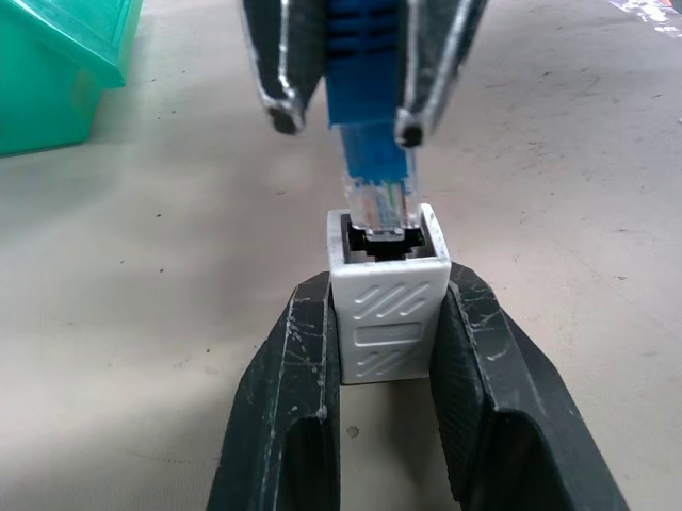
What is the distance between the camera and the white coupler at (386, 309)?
The camera is 7.6 cm from the white coupler at (386, 309).
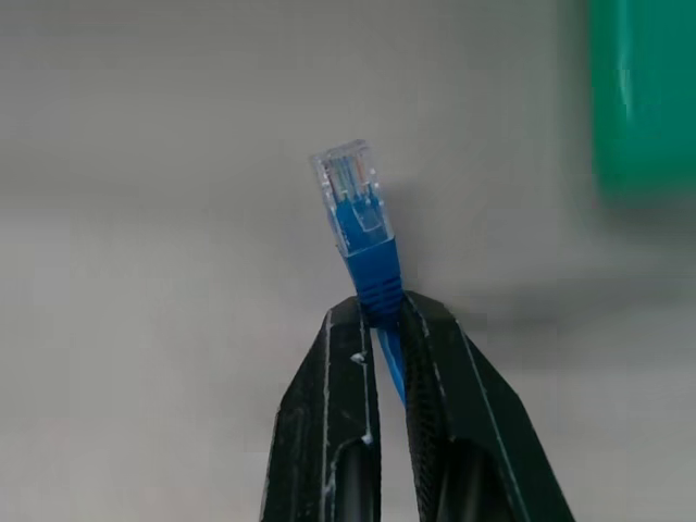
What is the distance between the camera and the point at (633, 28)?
The camera is 7.8 cm from the point at (633, 28).
